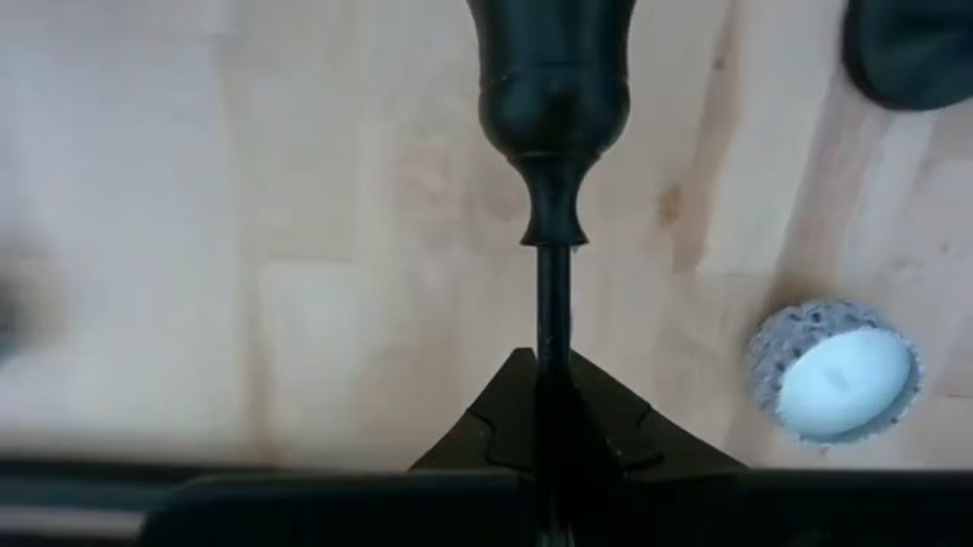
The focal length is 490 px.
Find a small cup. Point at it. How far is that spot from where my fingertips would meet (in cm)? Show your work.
Where the fingertips would meet: at (536, 364), depth ≈ 11.0 cm
Small cup: at (836, 365), depth ≈ 20.4 cm
Forward = object depth − fingertip depth = 20.4 − 11.0 = 9.4 cm
Right of the fingertips ≈ 13.5 cm
Down from the fingertips ≈ 1.7 cm
Straight-line distance = √(forward² + right² + down²) = √(9.4² + 13.5² + 1.7²) = 16.5 cm
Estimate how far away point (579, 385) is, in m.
0.084
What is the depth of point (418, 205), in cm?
21.5
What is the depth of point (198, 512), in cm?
3.6
